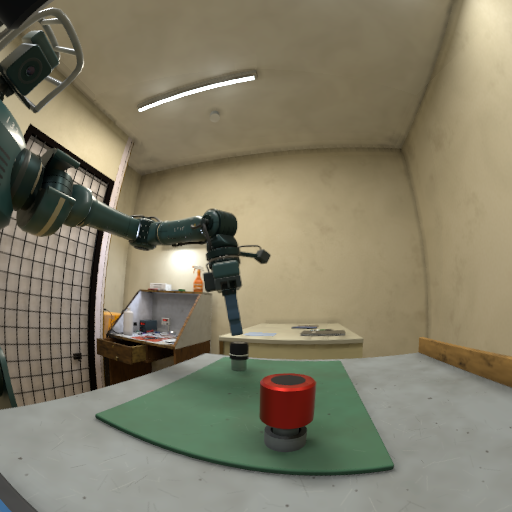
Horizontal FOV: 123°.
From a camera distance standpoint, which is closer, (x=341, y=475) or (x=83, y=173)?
(x=341, y=475)

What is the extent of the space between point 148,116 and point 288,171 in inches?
53.12

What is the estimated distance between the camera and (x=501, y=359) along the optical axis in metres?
0.18

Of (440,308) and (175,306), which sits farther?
(175,306)

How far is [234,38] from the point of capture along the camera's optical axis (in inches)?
38.87

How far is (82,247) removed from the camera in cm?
143.3

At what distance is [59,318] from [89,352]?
36.7 centimetres

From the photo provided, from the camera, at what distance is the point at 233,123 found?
1.78 meters

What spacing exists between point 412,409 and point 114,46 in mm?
1976

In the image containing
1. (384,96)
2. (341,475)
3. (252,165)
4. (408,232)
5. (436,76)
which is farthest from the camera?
(252,165)

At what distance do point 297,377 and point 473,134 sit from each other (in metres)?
1.52

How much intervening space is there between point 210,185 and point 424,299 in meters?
2.22

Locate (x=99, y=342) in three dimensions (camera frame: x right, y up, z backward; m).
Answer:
(-1.106, -0.611, -1.351)

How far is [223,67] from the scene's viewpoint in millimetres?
1212

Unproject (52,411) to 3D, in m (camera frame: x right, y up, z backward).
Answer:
(-0.216, -0.165, -0.147)

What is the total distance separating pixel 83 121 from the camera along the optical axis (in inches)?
50.19

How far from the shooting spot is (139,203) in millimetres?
2443

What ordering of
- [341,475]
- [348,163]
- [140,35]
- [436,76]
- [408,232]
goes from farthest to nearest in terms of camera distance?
1. [348,163]
2. [408,232]
3. [436,76]
4. [140,35]
5. [341,475]

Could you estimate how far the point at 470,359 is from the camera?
0.848 feet

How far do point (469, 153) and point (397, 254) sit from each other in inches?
40.21

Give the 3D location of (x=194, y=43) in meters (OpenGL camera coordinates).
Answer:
(-0.373, 1.288, -1.000)

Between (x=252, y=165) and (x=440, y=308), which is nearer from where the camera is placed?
(x=440, y=308)

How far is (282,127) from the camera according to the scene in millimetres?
1825
